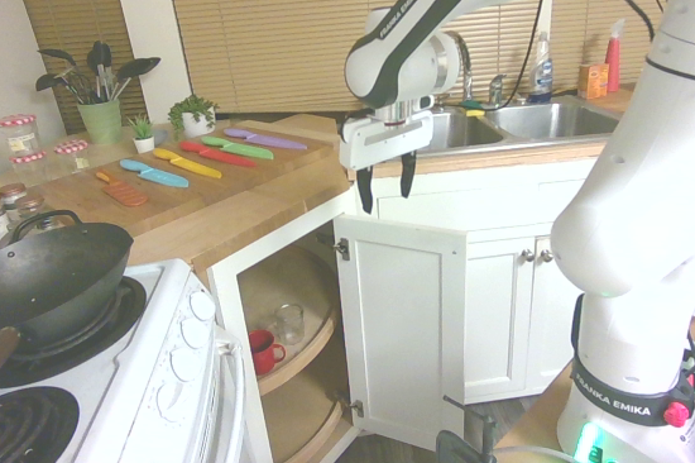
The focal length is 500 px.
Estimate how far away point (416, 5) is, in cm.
60.7
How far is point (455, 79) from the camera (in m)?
0.756
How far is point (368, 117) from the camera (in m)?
0.846
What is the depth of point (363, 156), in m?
0.847
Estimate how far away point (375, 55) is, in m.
0.671
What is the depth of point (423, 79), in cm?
71.8
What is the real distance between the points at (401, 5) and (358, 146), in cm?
26.9
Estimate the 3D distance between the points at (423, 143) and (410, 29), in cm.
34.1
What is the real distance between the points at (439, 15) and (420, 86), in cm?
14.3
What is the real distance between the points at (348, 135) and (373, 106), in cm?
11.9
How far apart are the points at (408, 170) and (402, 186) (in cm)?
3.9
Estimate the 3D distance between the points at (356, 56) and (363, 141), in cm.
17.8
